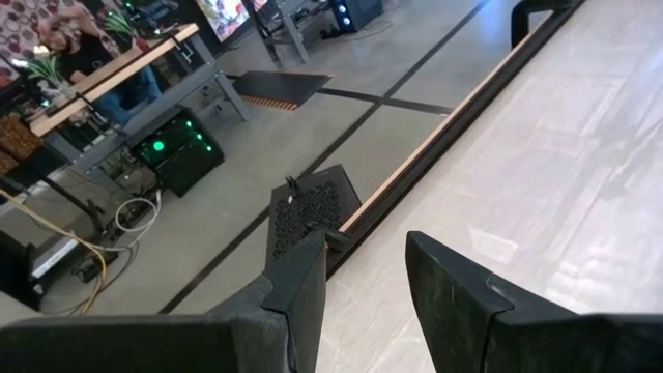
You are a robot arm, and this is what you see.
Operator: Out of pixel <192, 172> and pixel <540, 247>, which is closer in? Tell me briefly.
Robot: Pixel <540, 247> is closer.
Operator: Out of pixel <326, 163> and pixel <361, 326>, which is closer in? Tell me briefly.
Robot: Pixel <361, 326> is closer.
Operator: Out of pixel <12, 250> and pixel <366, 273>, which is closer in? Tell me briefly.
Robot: Pixel <366, 273> is closer.
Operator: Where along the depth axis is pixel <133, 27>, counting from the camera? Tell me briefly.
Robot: About 2.34 metres from the camera.
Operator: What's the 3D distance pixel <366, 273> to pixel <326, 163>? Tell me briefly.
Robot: My estimate is 1.66 metres.
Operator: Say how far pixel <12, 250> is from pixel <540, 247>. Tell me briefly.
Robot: About 3.19 metres, straight-line.
